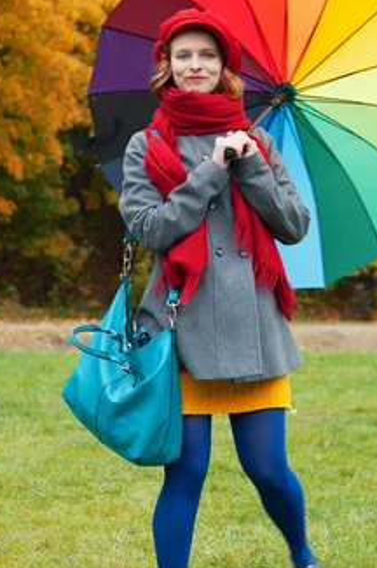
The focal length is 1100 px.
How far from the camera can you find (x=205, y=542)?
5158 mm

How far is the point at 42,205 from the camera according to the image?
23233 millimetres

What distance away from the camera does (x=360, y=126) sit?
4.30 meters

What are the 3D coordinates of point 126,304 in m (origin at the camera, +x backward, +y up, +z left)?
(-3.81, -0.07, 0.21)

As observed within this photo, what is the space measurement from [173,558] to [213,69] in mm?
1686

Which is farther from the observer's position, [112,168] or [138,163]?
[112,168]

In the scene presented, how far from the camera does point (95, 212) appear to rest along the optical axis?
26.4 meters

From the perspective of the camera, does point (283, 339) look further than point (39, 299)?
No

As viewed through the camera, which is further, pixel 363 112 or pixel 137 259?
pixel 137 259

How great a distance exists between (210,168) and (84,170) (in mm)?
21848

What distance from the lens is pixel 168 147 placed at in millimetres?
3734

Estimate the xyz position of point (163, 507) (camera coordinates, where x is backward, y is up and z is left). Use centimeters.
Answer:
(-384, -77, 9)

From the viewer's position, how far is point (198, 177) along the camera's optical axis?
360cm

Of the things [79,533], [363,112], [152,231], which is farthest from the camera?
[79,533]

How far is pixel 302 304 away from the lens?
85.0 ft

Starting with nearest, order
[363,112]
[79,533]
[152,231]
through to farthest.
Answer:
[152,231] → [363,112] → [79,533]

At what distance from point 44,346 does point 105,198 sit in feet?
38.2

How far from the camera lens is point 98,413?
3.69 metres

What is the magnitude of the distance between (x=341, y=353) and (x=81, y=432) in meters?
6.56

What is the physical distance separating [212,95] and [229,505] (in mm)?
2831

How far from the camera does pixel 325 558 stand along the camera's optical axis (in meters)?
4.92

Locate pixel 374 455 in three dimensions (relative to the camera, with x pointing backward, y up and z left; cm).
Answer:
(-748, -116, -126)

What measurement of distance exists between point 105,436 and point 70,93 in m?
14.4
